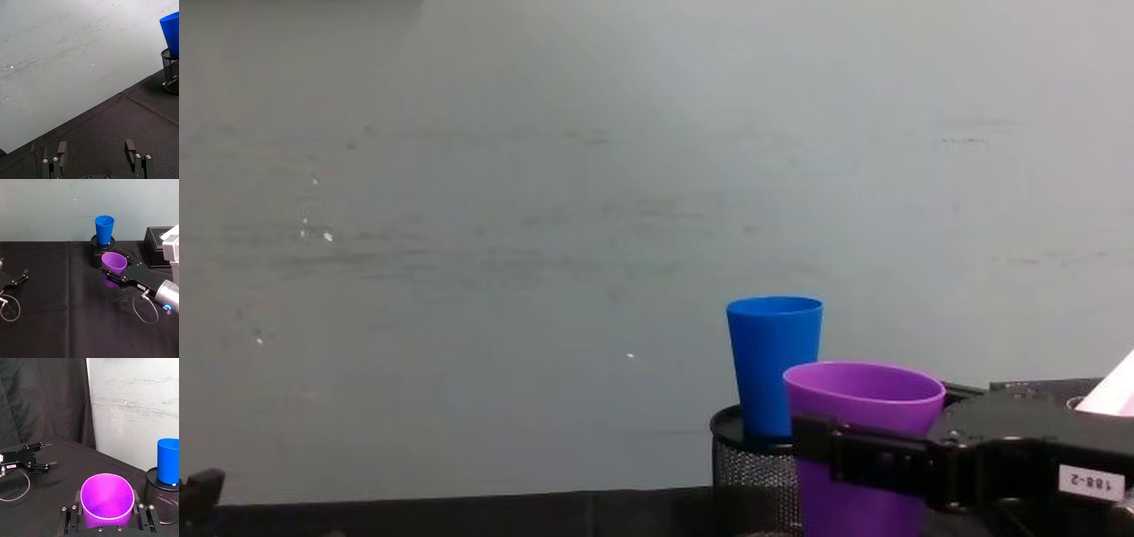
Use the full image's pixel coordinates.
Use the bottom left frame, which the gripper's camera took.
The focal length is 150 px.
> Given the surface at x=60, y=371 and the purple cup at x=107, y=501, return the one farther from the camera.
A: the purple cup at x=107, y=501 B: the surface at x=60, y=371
B
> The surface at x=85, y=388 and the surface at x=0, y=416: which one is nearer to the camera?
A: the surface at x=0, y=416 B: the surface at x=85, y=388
A
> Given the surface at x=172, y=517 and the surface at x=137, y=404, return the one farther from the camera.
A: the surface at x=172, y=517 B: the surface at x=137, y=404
B
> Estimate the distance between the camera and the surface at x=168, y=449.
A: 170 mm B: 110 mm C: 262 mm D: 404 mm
C
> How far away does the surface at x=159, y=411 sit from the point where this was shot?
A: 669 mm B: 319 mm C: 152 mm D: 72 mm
A
